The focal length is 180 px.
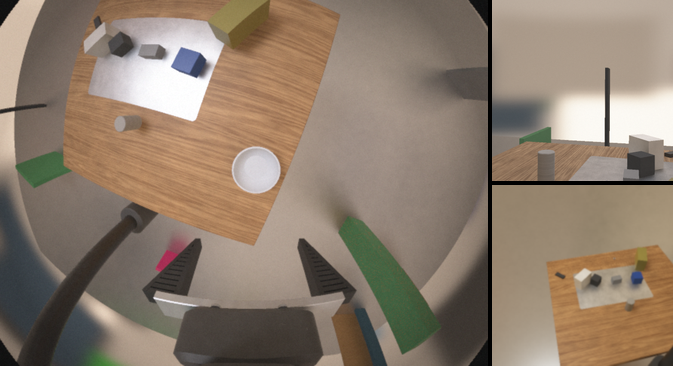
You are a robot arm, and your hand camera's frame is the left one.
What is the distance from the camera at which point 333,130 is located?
1.192m

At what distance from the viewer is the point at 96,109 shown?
1.215 ft

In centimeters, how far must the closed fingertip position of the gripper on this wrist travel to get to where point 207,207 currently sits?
31.9

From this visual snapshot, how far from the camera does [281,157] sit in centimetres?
39.1

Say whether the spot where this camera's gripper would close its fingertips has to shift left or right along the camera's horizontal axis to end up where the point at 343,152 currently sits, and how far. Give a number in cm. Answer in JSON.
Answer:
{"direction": "right", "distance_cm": 76.8}

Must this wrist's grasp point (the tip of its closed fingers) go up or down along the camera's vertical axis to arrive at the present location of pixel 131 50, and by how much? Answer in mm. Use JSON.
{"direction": "up", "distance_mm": 395}

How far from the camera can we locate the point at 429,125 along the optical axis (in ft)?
3.430

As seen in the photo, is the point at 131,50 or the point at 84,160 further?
the point at 84,160

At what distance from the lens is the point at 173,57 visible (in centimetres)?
32.5

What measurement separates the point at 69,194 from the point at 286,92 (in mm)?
2707

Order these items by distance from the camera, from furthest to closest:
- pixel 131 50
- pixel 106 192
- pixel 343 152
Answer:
pixel 106 192 > pixel 343 152 > pixel 131 50

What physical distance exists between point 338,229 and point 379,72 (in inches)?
56.41

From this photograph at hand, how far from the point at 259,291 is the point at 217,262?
647 mm

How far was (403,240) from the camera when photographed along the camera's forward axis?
4.885 feet

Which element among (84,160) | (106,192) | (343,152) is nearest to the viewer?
(84,160)

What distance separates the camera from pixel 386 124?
3.682ft

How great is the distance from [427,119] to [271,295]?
2.574 metres

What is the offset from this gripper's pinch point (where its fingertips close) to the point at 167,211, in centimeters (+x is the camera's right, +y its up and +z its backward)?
(-21.4, -2.8, -31.8)

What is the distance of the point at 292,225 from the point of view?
1475mm

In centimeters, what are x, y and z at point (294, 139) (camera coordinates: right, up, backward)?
(11.1, 9.4, -37.6)

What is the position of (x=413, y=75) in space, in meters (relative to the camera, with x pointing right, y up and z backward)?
(1.565, 0.993, -0.919)

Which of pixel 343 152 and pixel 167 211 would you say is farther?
pixel 343 152

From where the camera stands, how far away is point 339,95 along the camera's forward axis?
1.098 metres

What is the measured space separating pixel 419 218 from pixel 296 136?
2.268 metres

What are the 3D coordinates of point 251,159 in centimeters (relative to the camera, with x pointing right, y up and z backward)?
(1.8, 5.1, -39.3)

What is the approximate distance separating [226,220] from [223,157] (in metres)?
0.160
